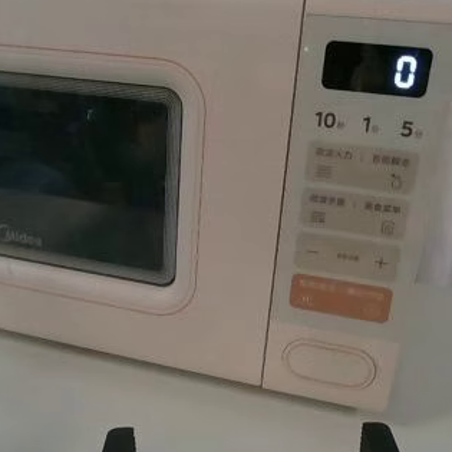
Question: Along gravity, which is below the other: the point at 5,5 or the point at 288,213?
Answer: the point at 288,213

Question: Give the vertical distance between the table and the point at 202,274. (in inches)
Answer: 3.4 inches

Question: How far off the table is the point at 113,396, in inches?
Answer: 0.0 inches

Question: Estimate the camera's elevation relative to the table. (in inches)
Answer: 9.4 inches

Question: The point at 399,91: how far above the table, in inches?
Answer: 8.2 inches

